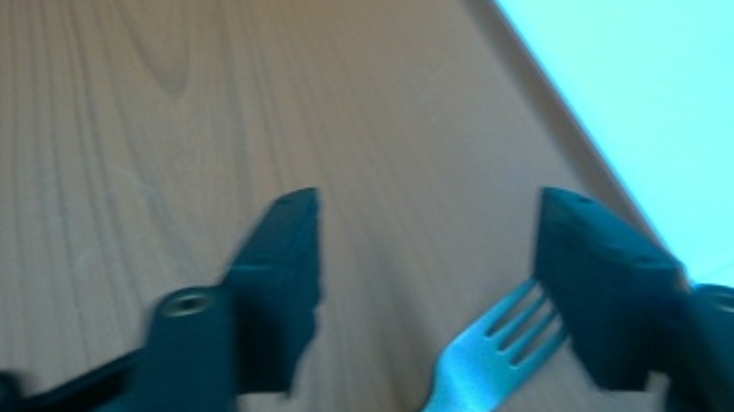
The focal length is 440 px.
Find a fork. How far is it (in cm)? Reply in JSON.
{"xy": [488, 351], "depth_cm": 14.9}
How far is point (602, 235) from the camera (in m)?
0.078
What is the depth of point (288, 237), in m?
0.079
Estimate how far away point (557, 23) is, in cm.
22.1
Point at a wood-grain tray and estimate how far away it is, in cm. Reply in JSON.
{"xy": [111, 103], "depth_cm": 19.0}
